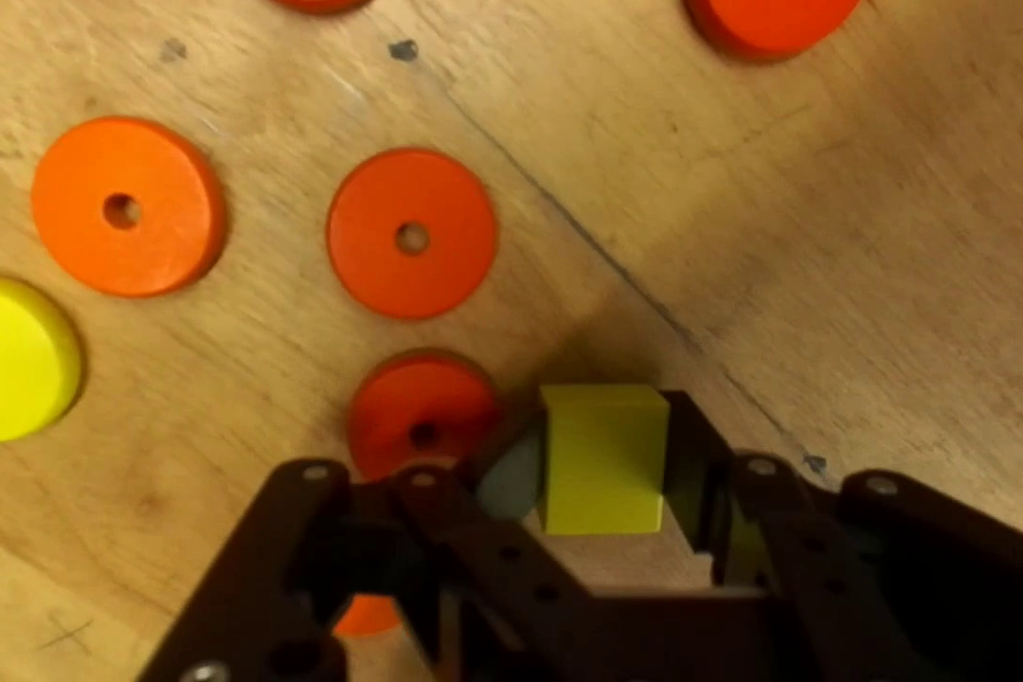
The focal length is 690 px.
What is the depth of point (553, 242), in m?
0.159
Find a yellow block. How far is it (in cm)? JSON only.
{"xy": [607, 420], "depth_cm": 14.9}
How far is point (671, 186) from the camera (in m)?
0.157
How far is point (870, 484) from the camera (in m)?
0.121
